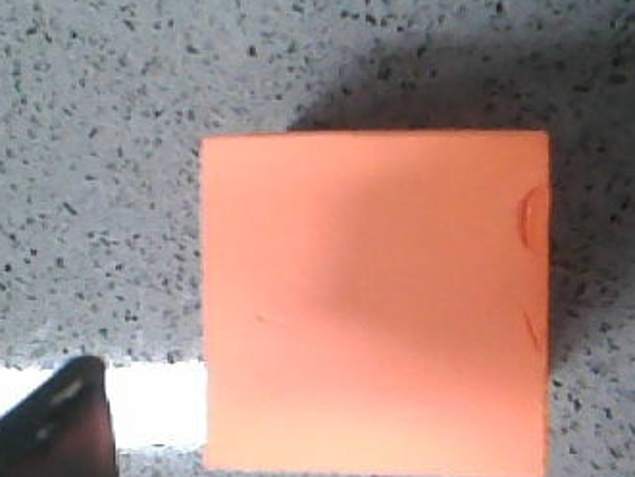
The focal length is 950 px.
- What depth does the camera see the surface at (574, 118) at?
[1] 4.4 in
[2] 8.5 in
- [2]
- How far is the surface at (303, 143) located from the surface at (412, 170)?
- 0.8 in
- Tell me if the surface at (362, 29) is beyond 4 in from the camera.
[1] Yes
[2] No
- [1]
- Where along the depth axis is the surface at (220, 249), counting from the camera?
[1] 6.8 in
[2] 4.0 in
[3] 2.4 in
- [1]
